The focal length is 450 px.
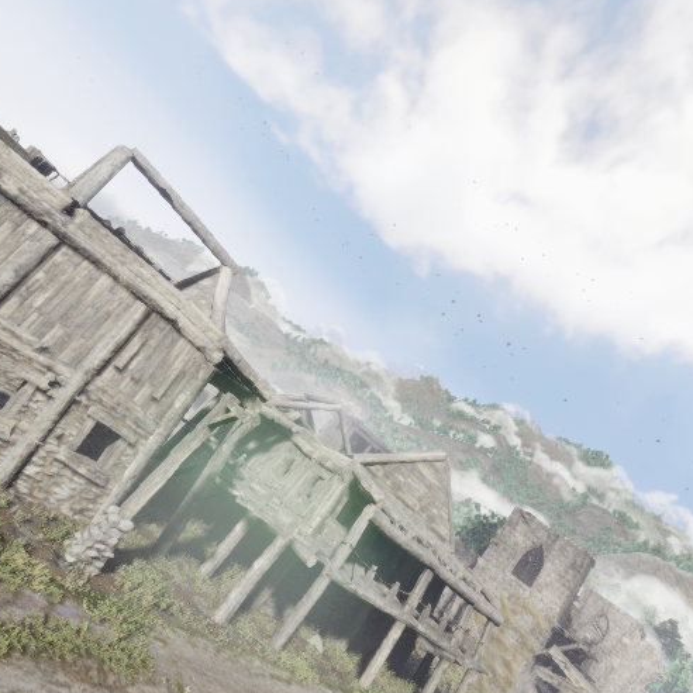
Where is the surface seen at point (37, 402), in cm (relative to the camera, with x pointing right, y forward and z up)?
(-704, 1098, -134)

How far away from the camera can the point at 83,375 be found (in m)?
11.4

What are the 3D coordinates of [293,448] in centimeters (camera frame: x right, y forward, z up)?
(-229, 2046, -471)

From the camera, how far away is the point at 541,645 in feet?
89.3

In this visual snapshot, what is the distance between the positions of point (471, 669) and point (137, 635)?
16927 millimetres

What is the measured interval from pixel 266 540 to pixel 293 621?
149 inches

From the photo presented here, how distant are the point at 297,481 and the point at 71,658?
37.6 ft

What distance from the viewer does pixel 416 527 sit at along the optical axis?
57.6 feet

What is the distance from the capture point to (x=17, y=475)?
10.9 m

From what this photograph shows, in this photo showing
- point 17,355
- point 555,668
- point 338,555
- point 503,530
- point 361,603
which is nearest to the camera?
point 17,355

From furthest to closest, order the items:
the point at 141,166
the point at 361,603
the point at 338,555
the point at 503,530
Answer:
the point at 503,530 → the point at 361,603 → the point at 141,166 → the point at 338,555

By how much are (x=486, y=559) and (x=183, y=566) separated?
24.5m

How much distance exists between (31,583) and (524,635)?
95.4 feet

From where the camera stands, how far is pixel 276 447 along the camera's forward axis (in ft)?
69.5

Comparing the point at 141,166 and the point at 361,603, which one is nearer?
the point at 141,166

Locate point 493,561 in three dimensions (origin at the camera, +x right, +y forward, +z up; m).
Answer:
(10.65, 30.80, -15.53)

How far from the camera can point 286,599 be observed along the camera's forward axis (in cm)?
1602

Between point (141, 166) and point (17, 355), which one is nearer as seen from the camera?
point (17, 355)

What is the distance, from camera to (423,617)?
679 inches

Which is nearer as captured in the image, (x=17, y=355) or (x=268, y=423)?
(x=17, y=355)

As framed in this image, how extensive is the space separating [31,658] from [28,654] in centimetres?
8

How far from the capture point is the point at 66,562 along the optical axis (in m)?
9.83

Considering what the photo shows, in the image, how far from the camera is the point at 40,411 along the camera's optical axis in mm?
11030
